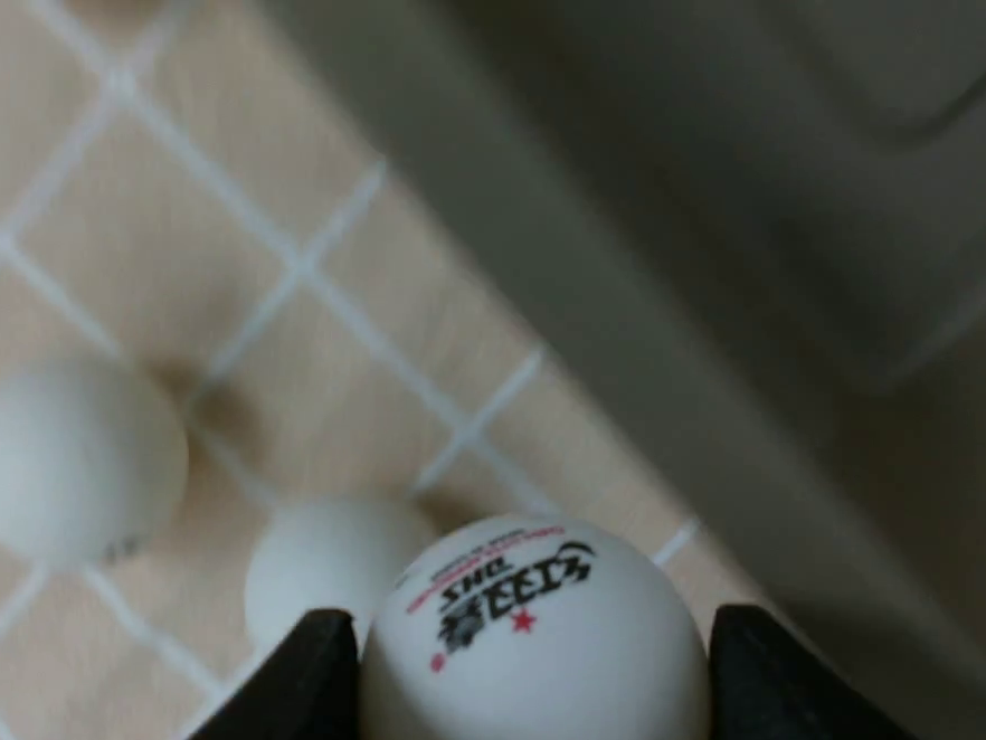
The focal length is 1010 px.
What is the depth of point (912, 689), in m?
0.112
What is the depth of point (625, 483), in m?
0.204
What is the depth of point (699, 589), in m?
0.208
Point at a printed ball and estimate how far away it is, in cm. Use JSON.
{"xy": [532, 661], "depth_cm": 9.2}
